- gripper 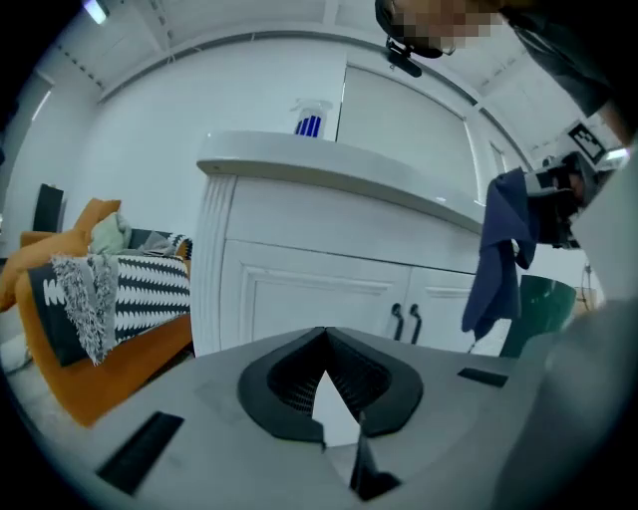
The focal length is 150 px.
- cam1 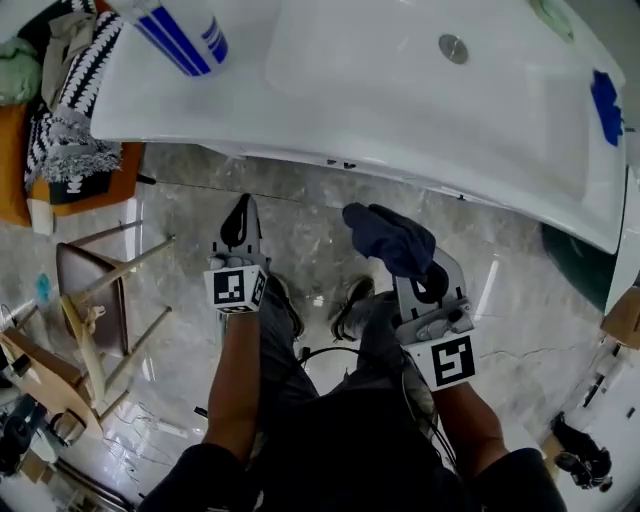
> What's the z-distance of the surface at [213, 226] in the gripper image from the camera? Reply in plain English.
About 19.0 cm from the camera.
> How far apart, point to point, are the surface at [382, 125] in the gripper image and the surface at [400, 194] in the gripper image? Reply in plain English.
They're about 122.6 cm apart.
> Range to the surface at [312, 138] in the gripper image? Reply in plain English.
Estimated at 17.1 cm.
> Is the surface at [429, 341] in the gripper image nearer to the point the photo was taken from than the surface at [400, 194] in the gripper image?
Nope
